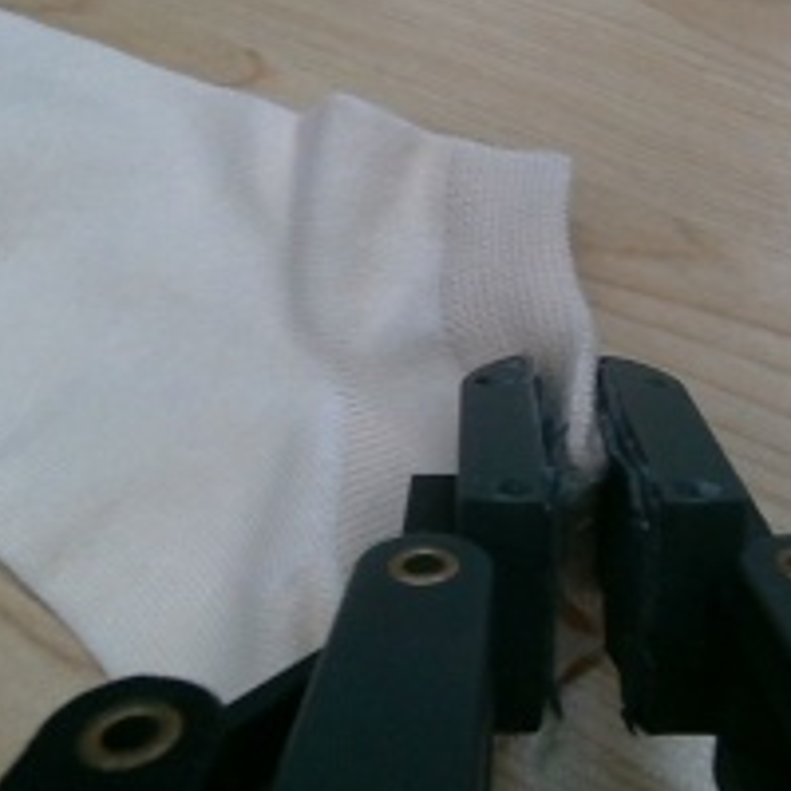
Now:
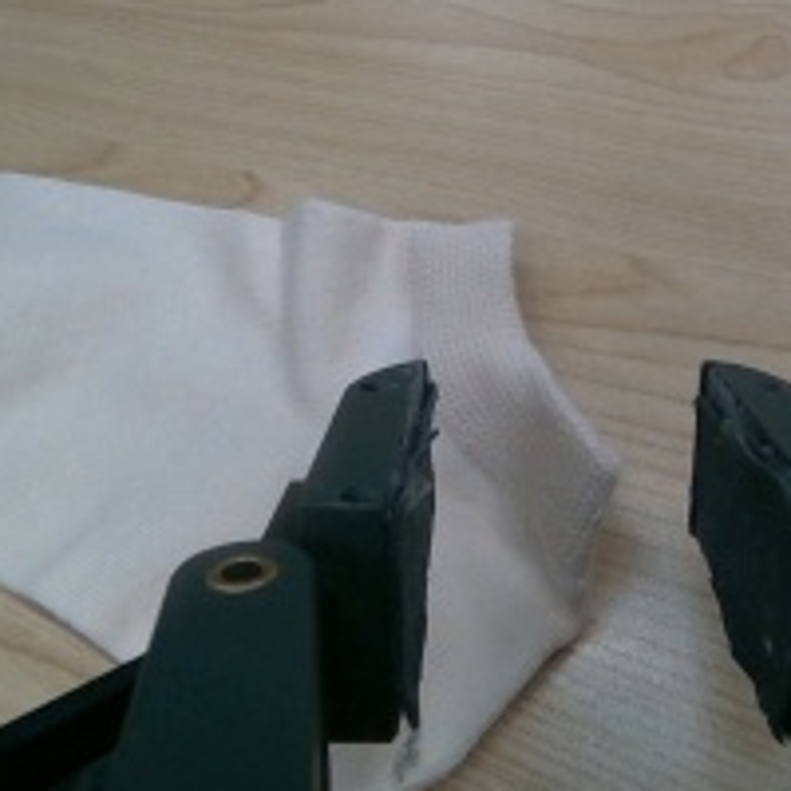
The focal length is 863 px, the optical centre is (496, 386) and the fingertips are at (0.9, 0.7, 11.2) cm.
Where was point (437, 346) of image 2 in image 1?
[471, 286]
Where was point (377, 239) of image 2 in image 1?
[412, 152]
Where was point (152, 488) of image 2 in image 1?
[110, 400]
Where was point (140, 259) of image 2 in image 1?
[121, 128]
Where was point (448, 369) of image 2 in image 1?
[481, 316]
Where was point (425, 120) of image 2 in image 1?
[463, 31]
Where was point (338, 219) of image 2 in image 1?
[369, 122]
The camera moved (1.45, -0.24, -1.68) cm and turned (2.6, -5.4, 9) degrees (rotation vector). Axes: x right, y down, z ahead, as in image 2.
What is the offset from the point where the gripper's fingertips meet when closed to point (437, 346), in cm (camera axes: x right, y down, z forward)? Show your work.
In image 1: (471, 286)
Lens distortion: small
Without the rotation = (471, 286) rotated by (-2.6, 5.4, -9) degrees = (540, 324)
Parallax in x = 540 - 437 = 103 px
Pixels from centre = 540 - 496 = 44 px
Depth = (focal length * move right - pixels from centre * move ahead) / parallax = (863 * 1.45 - 44 * (-1.68)) / 103 = (1251.35 - (-73.92)) / 103 = 1325.27 / 103 = 12.9 cm
Right of the camera = (x - centre x) * depth / focal length = (437 - 496) * 12.9 / 863 = -0.9 cm
Down from the camera = (y - centre y) * depth / focal length = (346 - 386) * 12.9 / 863 = -0.6 cm
From the fingertips = (right, down, depth) - fingertips = (-0.9, -0.6, 12.9) - (0.9, 0.7, 11.2) = (-1.8, -1.3, 1.7) cm
Would closing now pinch that exact spot? no
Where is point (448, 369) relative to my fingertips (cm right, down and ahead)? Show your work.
In image 1: (481, 316)
Lens distortion: small
Without the rotation = (481, 316) rotated by (-2.6, 5.4, -9) degrees = (554, 352)
Parallax in x = 554 - 448 = 106 px
Pixels from centre = 554 - 496 = 58 px
Depth = (focal length * move right - pixels from centre * move ahead) / parallax = (863 * 1.45 - 58 * (-1.68)) / 106 = (1251.35 - (-97.44)) / 106 = 1348.79 / 106 = 12.7 cm
Right of the camera = (x - centre x) * depth / focal length = (448 - 496) * 12.7 / 863 = -0.7 cm
Down from the camera = (y - centre y) * depth / focal length = (369 - 386) * 12.7 / 863 = -0.3 cm
From the fingertips = (right, down, depth) - fingertips = (-0.7, -0.3, 12.7) - (0.9, 0.7, 11.2) = (-1.6, -1.0, 1.5) cm
Would closing now pinch that exact spot? no
